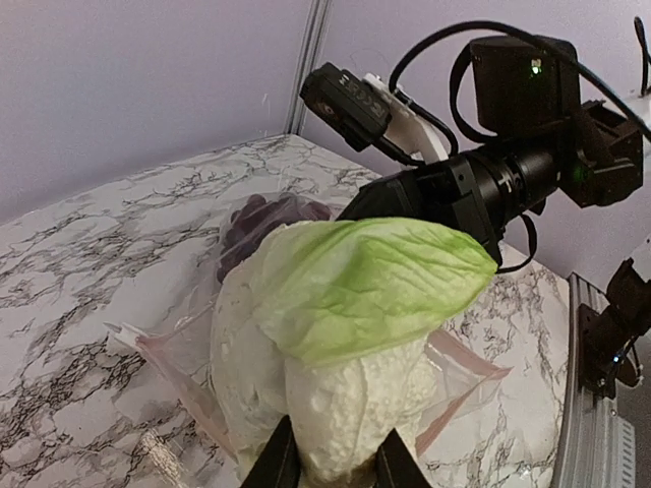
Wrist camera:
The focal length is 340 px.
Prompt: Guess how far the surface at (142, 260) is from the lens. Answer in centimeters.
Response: It's about 35.7 centimeters away.

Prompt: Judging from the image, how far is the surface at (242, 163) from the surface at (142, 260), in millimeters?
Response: 311 millimeters or so.

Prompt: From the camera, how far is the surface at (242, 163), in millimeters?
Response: The camera is 609 millimeters from the surface at (242, 163).

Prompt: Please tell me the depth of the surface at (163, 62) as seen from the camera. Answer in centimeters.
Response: Approximately 46.0 centimeters.

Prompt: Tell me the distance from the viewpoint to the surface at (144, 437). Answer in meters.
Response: Looks like 0.210 meters.

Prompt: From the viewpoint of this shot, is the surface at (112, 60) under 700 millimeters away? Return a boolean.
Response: true

